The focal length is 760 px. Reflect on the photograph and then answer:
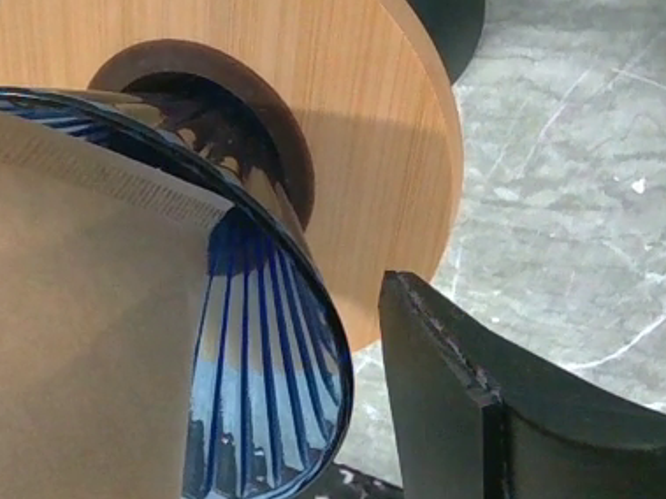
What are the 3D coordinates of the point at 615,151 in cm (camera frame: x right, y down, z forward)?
(10.5, -3.7, 29.1)

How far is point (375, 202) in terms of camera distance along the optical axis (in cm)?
16.4

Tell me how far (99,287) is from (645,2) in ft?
0.749

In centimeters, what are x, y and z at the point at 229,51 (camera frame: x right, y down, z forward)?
(-2.2, -4.1, 15.5)

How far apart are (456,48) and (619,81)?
2.40 inches

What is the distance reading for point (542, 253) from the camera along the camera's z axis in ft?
1.065

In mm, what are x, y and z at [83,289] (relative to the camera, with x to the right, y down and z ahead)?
(-32, 5, 96)

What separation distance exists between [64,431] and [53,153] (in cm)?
4.1

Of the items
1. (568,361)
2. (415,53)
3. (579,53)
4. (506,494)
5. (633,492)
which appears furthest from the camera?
(568,361)

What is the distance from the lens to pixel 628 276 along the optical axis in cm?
31.8

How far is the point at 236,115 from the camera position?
159 mm

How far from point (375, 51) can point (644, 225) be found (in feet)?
0.640

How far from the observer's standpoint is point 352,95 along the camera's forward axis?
0.152m

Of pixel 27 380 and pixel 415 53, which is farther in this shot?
pixel 415 53

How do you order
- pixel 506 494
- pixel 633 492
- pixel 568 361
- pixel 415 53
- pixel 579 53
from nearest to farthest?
pixel 633 492 → pixel 506 494 → pixel 415 53 → pixel 579 53 → pixel 568 361

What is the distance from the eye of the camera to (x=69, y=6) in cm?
16.2

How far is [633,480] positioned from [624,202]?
0.268m

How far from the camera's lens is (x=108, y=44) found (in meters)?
0.164

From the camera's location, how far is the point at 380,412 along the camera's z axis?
15.97 inches

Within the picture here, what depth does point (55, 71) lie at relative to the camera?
0.172 meters

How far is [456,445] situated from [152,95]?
3.96 inches

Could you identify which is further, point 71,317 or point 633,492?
point 71,317

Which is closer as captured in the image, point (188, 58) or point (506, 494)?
point (506, 494)
